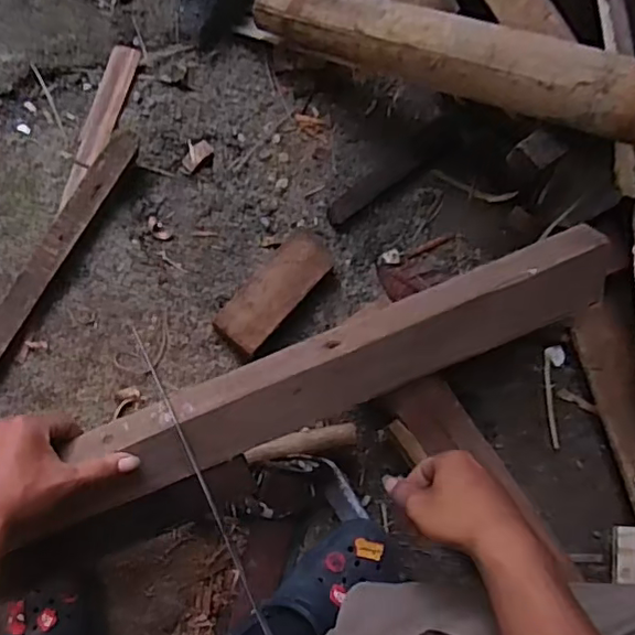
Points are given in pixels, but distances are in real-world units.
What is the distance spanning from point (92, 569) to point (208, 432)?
0.774 ft

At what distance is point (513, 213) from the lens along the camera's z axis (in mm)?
814

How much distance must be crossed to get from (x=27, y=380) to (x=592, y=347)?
631 millimetres

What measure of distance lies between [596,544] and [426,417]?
25.2 centimetres

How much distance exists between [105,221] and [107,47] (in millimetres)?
217

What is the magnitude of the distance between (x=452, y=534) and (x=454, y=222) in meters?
0.463

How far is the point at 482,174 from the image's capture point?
0.823 m

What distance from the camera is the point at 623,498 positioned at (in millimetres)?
753

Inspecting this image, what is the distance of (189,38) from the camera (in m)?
0.822

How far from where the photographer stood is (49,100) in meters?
0.780

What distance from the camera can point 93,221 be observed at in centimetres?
73.0

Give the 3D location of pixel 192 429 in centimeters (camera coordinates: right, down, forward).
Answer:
(-10.7, 9.5, 51.0)

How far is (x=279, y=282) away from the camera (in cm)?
71.7

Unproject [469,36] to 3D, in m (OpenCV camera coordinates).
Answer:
(0.130, -0.251, 0.692)

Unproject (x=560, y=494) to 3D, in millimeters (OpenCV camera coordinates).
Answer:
(271, 211, 758)

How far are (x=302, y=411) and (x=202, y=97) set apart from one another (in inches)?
17.18

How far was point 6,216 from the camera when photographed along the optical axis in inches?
28.31

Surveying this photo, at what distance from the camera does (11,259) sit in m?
0.710
